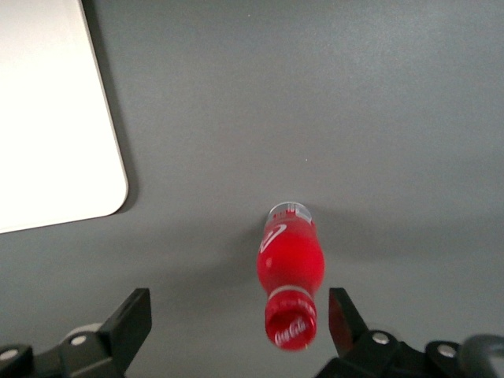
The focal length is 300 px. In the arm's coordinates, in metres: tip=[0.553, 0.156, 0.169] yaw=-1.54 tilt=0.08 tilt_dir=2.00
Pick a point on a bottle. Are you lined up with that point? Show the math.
Bottle: pixel (289, 272)
Where the gripper would land: (258, 213)
Offset right in the picture ≈ 0.028 m
Offset up in the picture ≈ -0.004 m
Picture right, in the arm's axes = (cos(yaw), sin(yaw)) = (cos(-1.54), sin(-1.54)) = (0.031, -1.000)
Picture up, in the arm's axes = (-sin(yaw), cos(yaw)) = (1.000, 0.031)
Move = offset right × picture right + offset up × picture up = 0.028 × (0.031, -1.000) + (-0.004) × (1.000, 0.031) = (-0.003, -0.028) m
Goal = tip + move = (0.553, 0.156) + (-0.003, -0.028) = (0.550, 0.128) m
Distance to move = √((-0.003)² + (-0.028)²) = 0.028 m
Lined up (within 0.02 m)? 0.028 ≥ 0.02, so no
